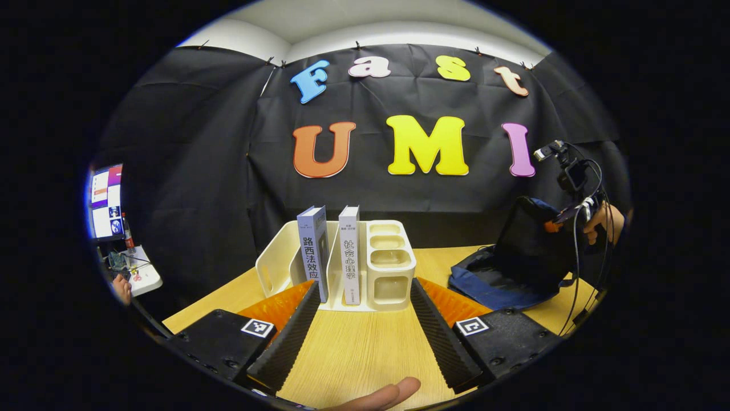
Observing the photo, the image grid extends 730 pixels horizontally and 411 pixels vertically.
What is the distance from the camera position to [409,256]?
0.354 metres

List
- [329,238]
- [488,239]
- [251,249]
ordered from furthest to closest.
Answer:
[251,249] → [488,239] → [329,238]

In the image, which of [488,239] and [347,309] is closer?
[347,309]

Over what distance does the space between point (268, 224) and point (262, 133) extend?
0.537 metres

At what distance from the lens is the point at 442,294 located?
0.109 metres

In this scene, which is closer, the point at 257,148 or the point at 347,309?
the point at 347,309

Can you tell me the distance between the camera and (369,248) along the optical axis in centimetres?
38.8

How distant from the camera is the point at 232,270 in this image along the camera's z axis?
2.284ft

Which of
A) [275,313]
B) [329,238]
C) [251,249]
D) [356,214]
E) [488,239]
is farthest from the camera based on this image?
[251,249]

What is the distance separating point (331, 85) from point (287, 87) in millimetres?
279

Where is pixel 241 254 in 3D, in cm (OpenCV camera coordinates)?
(-63.6, 27.2, 75.1)

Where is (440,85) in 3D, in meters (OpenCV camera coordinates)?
(0.364, -0.665, 0.613)

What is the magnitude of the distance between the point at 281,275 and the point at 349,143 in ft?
2.076

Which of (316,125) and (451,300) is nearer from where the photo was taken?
(451,300)

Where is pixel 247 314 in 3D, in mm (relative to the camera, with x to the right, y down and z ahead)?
(-70, 73, 73)

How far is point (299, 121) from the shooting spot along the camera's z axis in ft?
2.441

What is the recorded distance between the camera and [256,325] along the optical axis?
0.198 feet

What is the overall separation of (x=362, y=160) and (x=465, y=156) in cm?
44.8

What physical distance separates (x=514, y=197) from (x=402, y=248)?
0.674m

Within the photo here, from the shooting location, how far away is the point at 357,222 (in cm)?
35.2

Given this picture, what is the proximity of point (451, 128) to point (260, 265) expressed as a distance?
2.834 feet

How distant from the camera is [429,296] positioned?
110 mm

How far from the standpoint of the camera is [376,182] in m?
0.740
